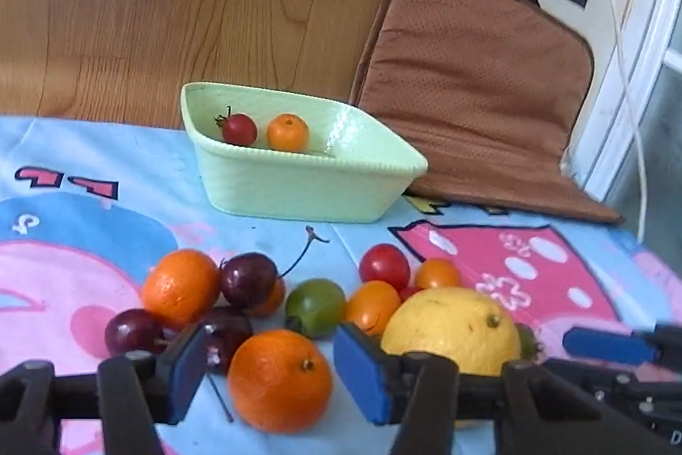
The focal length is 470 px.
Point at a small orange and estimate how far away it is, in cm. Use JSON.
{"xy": [278, 372], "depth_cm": 16.2}
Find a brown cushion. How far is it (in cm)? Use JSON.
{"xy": [469, 71], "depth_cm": 50.8}
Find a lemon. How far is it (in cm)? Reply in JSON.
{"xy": [461, 324], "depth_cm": 17.8}
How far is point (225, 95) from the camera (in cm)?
41.9
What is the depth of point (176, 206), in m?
0.31
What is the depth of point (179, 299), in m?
0.20
